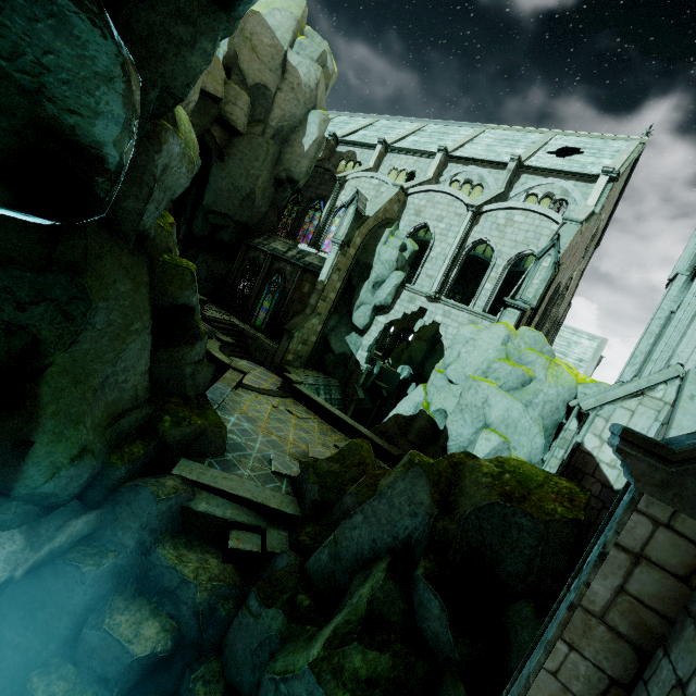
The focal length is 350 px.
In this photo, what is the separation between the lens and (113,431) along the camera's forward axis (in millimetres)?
8133

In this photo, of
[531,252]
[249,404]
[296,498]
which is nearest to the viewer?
[296,498]

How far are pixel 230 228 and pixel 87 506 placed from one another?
23.3 meters

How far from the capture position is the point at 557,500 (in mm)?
5938

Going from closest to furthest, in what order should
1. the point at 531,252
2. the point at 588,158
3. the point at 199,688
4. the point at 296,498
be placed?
1. the point at 199,688
2. the point at 296,498
3. the point at 531,252
4. the point at 588,158

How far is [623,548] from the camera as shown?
294cm

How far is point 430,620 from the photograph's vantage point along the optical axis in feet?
17.4

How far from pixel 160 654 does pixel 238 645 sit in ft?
5.30

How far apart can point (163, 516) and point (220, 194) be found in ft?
80.0

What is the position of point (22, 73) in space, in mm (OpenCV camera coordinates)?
(-3996, -3369, 4270)

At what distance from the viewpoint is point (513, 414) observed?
13.8m

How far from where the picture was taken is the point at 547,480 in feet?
21.2

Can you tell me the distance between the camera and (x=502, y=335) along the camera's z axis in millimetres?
15984

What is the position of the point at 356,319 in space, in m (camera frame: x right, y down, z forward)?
(0.60, -2.11, 25.52)

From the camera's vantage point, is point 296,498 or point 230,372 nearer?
point 296,498

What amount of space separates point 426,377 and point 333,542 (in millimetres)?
30705

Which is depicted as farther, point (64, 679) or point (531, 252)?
point (531, 252)

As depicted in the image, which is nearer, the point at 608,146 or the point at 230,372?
the point at 230,372

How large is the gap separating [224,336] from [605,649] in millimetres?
21510

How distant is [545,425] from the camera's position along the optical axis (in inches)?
544

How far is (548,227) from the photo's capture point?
824 inches

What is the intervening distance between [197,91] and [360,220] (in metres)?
12.3

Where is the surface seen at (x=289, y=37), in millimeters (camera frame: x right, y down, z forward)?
(-4269, -22779, 25531)
